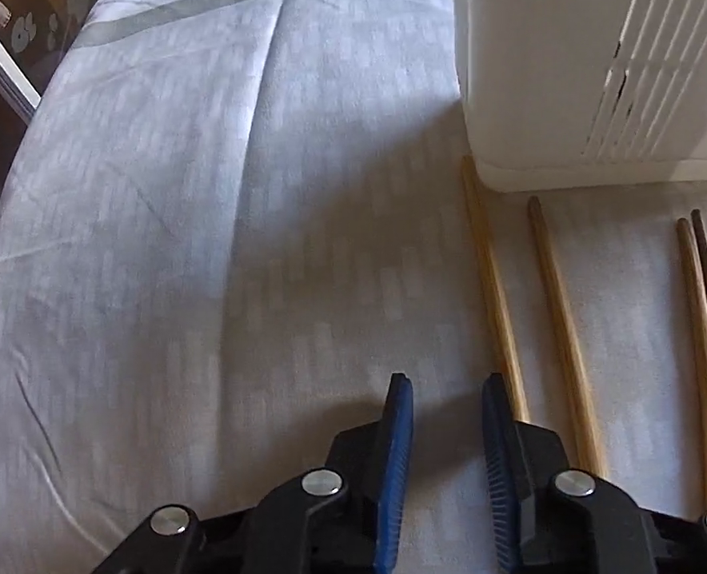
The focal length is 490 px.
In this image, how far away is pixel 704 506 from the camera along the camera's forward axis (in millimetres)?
100

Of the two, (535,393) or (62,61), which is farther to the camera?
(62,61)

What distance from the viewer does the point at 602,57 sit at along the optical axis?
0.294ft

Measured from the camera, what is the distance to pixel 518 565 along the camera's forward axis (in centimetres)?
6.2

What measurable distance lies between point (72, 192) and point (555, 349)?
7.76 inches

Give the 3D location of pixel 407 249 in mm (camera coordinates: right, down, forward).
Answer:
(16, -11, 147)

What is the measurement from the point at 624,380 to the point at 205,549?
11.2cm

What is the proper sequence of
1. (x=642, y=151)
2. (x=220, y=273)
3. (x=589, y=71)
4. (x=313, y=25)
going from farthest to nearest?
(x=313, y=25) > (x=220, y=273) > (x=642, y=151) > (x=589, y=71)

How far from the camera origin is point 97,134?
0.650 ft

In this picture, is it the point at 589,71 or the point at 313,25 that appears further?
the point at 313,25

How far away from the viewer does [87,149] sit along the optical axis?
0.641ft

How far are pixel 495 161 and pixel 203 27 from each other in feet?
0.56

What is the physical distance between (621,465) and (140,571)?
115 millimetres

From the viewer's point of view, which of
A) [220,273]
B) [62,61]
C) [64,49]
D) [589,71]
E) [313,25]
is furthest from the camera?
[64,49]

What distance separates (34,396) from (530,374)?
17.1 cm

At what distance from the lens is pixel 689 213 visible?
0.434ft

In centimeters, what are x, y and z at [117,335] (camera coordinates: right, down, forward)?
(-8.2, 1.7, 15.5)

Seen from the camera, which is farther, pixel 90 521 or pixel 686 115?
pixel 90 521

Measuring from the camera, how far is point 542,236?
0.14 meters

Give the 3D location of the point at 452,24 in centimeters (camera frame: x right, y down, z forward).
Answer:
(3.8, -11.1, 18.4)

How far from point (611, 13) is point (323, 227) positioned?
104mm

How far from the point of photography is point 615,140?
11.6 cm

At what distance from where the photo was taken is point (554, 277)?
5.22 inches
